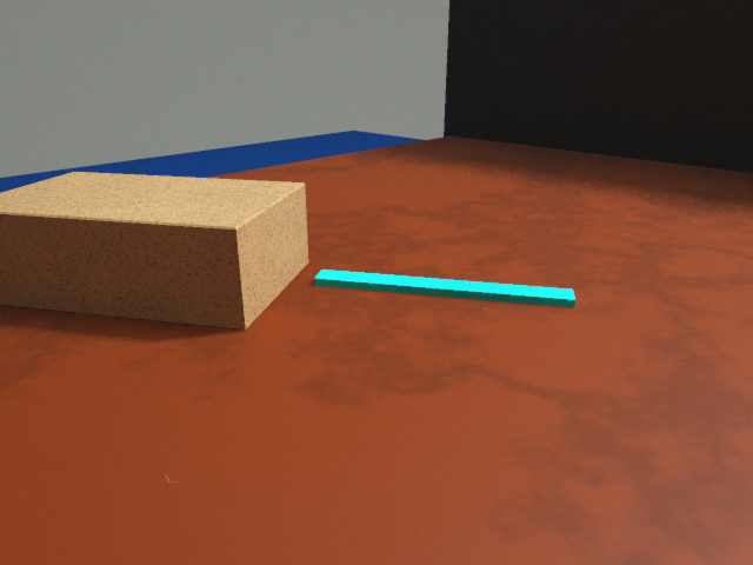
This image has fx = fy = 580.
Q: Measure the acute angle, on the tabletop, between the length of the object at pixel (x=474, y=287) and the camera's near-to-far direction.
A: 78°
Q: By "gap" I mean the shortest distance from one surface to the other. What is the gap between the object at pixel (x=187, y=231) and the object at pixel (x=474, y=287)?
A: 1.3cm
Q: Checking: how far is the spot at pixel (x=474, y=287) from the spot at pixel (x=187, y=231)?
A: 13.5cm
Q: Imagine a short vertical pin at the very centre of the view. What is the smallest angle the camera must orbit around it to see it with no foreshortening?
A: 22°
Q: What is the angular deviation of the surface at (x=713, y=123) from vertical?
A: 0°
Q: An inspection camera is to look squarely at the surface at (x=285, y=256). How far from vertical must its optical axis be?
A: 90°
